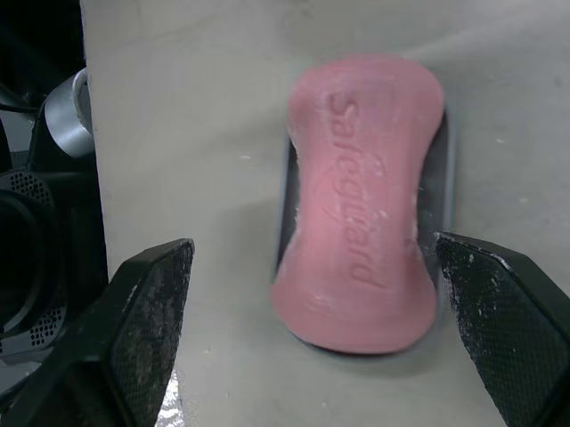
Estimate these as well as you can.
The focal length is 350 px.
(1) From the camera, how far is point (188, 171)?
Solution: 137 mm.
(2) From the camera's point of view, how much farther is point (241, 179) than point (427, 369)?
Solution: 33 mm.
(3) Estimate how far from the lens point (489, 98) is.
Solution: 113 mm.
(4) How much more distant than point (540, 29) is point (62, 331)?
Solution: 123 mm.
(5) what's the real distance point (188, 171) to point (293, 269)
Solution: 64 mm.
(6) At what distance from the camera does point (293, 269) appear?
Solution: 102 mm.
